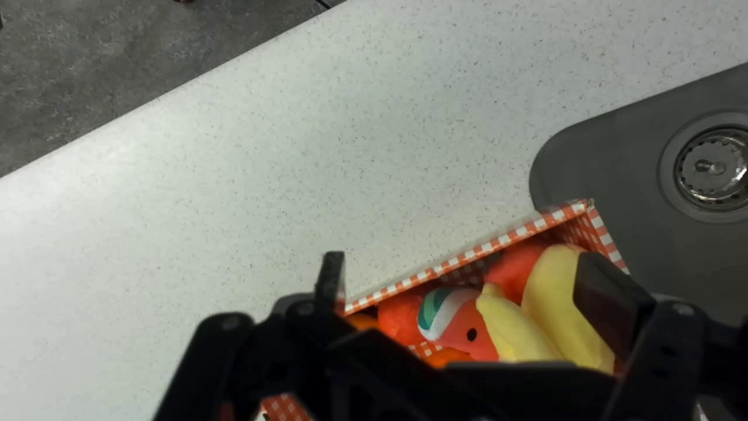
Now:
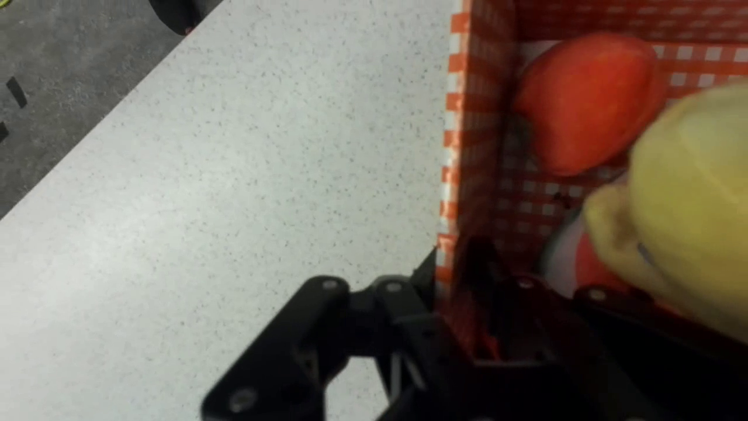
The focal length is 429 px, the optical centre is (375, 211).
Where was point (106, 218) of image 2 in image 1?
[114, 183]
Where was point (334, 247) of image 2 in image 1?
[279, 234]
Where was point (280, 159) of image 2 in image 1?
[253, 170]
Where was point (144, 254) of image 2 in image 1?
[139, 213]
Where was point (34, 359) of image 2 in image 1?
[28, 277]
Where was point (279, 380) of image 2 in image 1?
on the gripper
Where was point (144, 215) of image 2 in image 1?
[145, 186]
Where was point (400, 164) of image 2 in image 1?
[331, 190]
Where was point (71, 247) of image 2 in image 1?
[81, 197]
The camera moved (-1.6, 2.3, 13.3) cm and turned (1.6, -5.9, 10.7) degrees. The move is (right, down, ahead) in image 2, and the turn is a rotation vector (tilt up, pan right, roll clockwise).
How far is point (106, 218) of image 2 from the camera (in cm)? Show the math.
In image 1: (114, 183)
Lens distortion: small
With the camera's turn undone = (114, 183) rotated by (-1.6, 5.9, -10.7) degrees = (171, 238)
Shift in x = 171 − 106 = 65 px
Pixels from centre = 171 − 375 = -204 px
Depth = (focal length × move right − pixels from centre × move ahead) ÷ shift = (429 × (-1.6) − (-204) × 13.3) ÷ 65 = (-686.4 − (-2713.2)) ÷ 65 = 2026.8 ÷ 65 = 31.2 cm
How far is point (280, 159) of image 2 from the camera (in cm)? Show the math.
In image 1: (253, 170)
Lens distortion: small
With the camera's turn undone = (253, 170) rotated by (-1.6, 5.9, -10.7) degrees = (295, 202)
Shift in y = 202 − 159 = 43 px
Pixels from centre = 202 − 211 = -9 px
Depth = (focal length × move down − pixels from centre × move ahead) ÷ shift = (429 × 2.3 − (-9) × 13.3) ÷ 43 = (986.7 − (-119.7)) ÷ 43 = 1106.4 ÷ 43 = 25.7 cm
